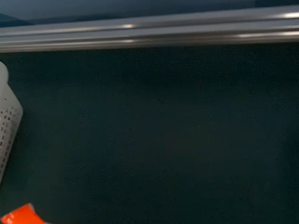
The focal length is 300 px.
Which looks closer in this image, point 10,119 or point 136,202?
point 136,202

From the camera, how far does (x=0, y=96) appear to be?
0.460 m

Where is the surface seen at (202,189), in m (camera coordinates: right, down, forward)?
(0.074, 0.104, 0.430)

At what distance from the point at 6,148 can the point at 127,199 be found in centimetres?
24.0

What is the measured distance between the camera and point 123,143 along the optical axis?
1.599 feet

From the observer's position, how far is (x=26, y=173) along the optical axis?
51.1cm

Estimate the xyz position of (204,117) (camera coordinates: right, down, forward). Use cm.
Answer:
(8.1, 1.0, 47.1)

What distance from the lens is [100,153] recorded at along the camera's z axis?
19.36 inches

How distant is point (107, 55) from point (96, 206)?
0.841 feet

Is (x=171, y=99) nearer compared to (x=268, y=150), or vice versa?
(x=268, y=150)

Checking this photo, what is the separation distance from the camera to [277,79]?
1.528 ft

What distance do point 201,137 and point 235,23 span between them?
157 millimetres

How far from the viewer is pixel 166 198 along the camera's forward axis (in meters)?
0.437

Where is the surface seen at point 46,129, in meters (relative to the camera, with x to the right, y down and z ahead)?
(-0.187, 0.031, 0.535)

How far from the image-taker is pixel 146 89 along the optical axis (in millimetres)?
515

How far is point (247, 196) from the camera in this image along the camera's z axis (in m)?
0.413

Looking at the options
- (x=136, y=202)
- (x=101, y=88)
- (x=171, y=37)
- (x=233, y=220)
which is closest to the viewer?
(x=233, y=220)

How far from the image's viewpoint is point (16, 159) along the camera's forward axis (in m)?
0.527

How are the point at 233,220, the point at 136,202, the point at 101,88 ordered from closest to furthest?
1. the point at 233,220
2. the point at 136,202
3. the point at 101,88

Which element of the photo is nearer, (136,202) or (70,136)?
(136,202)

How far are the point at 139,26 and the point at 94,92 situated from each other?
0.428 feet

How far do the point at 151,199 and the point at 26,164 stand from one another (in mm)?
237

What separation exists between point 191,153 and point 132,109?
121mm
